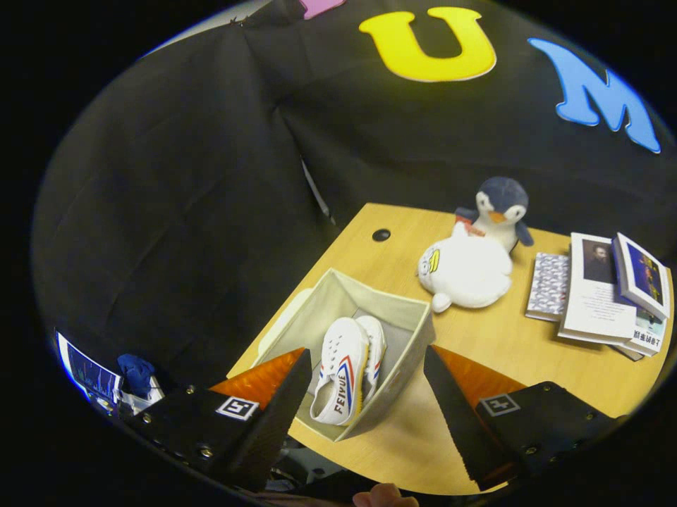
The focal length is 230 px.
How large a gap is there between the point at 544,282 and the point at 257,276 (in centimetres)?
100.1

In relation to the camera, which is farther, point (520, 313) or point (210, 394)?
point (520, 313)

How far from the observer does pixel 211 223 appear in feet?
2.540

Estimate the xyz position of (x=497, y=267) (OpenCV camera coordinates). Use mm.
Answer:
(282, 27, 343)

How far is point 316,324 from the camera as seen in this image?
41.6 centimetres

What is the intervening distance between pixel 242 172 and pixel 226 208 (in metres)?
0.167

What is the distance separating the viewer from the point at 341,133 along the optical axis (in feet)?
2.265

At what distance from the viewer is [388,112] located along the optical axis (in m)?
0.525

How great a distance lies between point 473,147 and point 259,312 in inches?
42.82

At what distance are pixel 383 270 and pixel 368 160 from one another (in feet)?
1.408

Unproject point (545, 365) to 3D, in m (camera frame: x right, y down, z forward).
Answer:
(0.365, 0.232, 0.239)

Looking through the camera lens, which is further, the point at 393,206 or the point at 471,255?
the point at 393,206

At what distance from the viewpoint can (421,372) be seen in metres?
0.351

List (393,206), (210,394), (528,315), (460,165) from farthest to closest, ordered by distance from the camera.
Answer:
(393,206) → (460,165) → (528,315) → (210,394)

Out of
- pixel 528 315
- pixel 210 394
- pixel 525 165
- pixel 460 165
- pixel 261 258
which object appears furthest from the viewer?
pixel 261 258

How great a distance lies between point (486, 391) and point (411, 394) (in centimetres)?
33.9

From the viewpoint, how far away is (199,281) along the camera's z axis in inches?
30.80

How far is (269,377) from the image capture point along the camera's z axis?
10.5cm

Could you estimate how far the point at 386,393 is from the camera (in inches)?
9.70

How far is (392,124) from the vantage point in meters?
0.552

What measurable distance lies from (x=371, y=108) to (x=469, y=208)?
0.450 m

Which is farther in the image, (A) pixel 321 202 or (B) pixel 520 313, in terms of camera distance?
(A) pixel 321 202

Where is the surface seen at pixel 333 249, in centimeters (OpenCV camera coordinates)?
(-1.5, -1.4, 73.1)
